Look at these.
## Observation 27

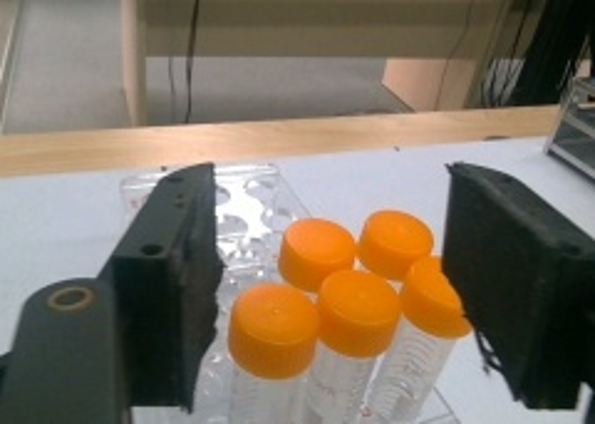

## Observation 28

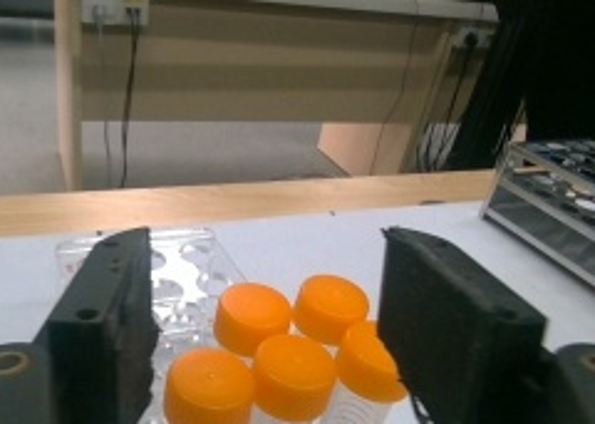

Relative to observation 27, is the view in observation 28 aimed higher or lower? higher
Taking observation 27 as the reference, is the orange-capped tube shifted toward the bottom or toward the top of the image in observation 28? toward the bottom
